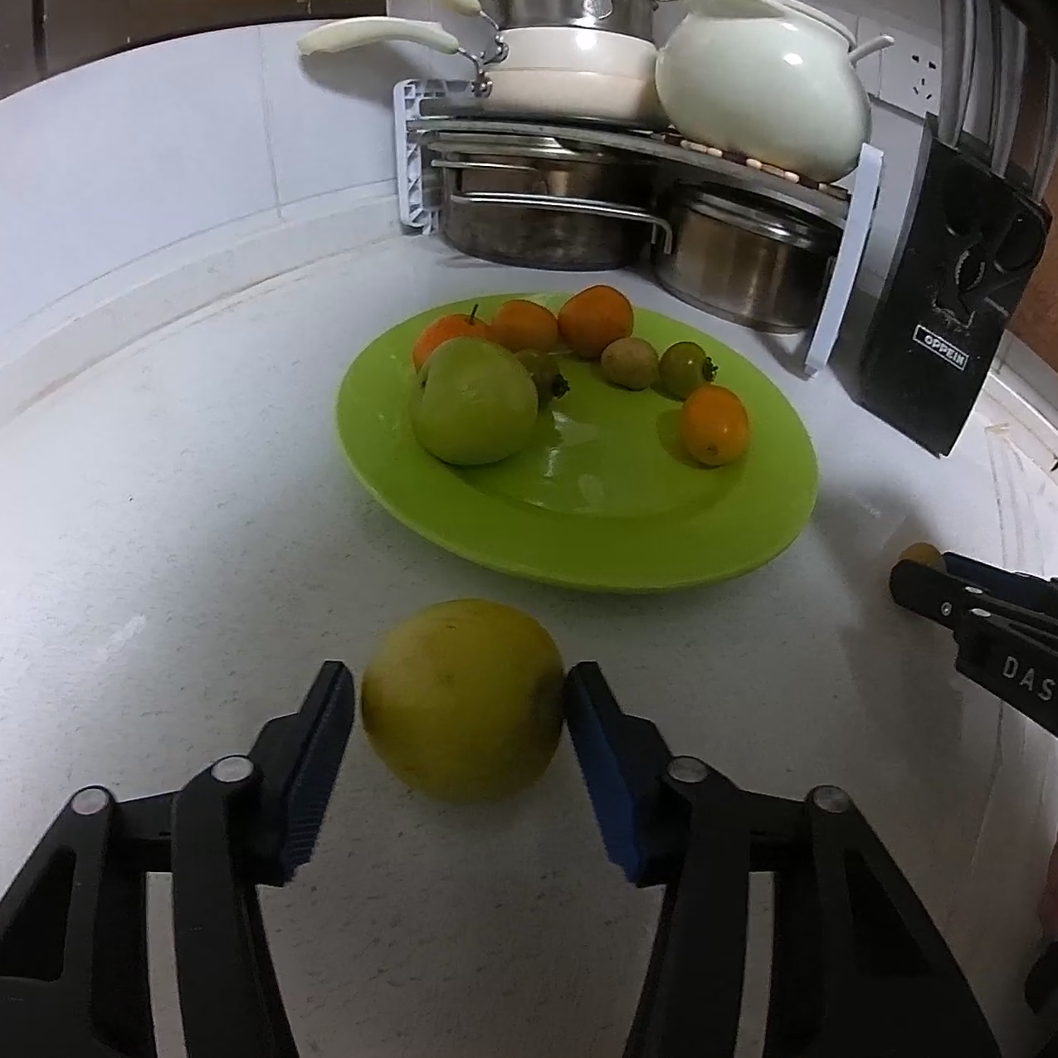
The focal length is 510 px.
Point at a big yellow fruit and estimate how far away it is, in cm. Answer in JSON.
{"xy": [462, 689], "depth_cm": 10.0}
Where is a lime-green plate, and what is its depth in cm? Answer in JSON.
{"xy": [600, 505], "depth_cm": 18.8}
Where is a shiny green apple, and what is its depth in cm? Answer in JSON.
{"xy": [475, 400], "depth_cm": 17.5}
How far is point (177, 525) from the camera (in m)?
0.193
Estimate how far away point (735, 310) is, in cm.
31.7
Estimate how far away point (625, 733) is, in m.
0.085
